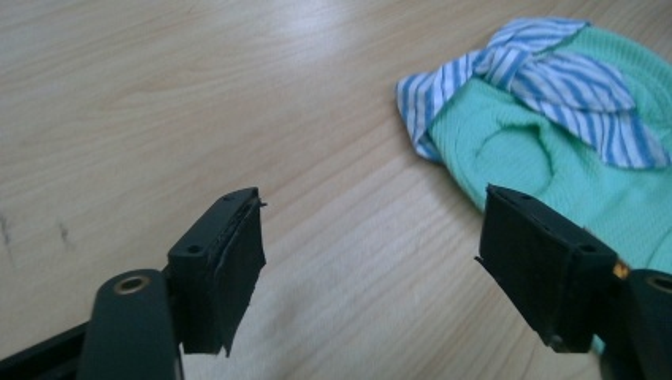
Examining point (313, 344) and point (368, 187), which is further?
point (368, 187)

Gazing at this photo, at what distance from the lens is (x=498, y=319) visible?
0.476ft

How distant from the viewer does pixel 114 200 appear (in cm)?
16.4

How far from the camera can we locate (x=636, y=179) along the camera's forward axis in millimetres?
179

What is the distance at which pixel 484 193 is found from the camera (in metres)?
0.165

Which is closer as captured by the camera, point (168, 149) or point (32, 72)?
point (168, 149)

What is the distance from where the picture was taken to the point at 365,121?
0.194 meters

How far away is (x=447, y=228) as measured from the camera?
0.539 ft

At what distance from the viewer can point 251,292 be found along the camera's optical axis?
93 millimetres

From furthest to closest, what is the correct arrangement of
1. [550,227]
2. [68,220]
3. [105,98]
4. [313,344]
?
[105,98] > [68,220] > [313,344] > [550,227]

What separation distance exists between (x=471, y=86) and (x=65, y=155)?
221 millimetres

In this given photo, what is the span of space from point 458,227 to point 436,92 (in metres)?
0.071

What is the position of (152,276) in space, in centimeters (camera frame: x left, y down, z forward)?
(3.6, 1.7, 6.7)

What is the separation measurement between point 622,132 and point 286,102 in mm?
184

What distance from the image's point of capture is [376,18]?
0.239 m

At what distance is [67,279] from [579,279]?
18.1cm

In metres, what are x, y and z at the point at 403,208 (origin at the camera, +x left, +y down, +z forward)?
(-0.033, 0.009, 0.169)
